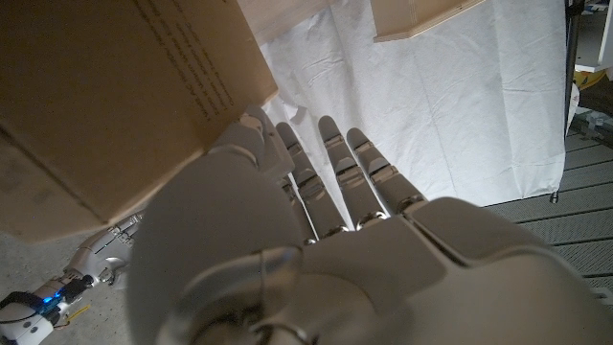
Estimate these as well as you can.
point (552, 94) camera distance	0.65 m
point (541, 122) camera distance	0.69 m
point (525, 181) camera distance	0.79 m
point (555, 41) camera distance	0.58 m
